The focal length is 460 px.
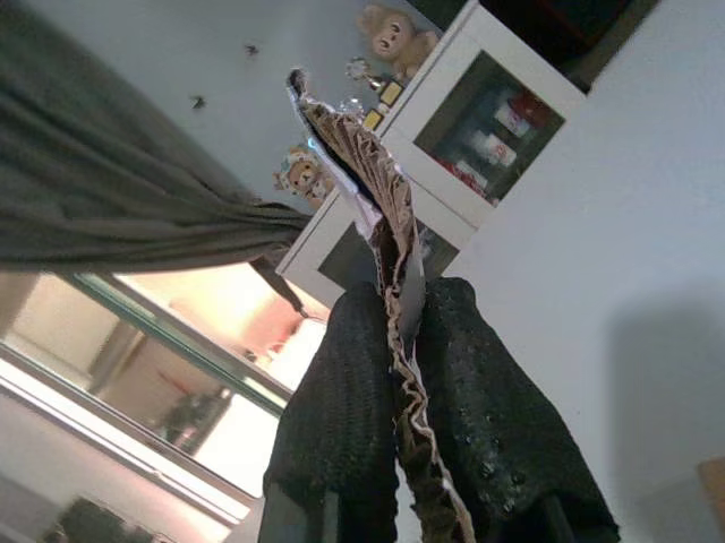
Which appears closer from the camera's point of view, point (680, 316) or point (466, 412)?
point (466, 412)

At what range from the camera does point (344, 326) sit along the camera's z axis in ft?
0.244

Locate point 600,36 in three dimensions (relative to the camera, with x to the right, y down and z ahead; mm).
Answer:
(463, -464, 889)

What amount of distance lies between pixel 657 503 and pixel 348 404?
0.157 m

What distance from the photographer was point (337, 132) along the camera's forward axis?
9.1cm

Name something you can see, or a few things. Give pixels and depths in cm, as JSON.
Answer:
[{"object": "torn scrap", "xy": [357, 157], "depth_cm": 9.0}]

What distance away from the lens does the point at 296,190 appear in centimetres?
117.2

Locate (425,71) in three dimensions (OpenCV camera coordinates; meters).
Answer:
(0.119, -0.395, 0.898)

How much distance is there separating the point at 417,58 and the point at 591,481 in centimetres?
120.5

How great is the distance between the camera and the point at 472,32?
2.882ft

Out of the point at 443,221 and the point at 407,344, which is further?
the point at 443,221

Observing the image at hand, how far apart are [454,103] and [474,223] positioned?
9.75 inches

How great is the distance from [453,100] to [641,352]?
0.805 meters

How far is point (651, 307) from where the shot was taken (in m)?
0.227

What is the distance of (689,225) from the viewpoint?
0.239 metres

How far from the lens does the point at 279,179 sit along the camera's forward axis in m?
1.170

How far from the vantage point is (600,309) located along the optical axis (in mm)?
260

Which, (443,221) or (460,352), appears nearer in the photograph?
(460,352)
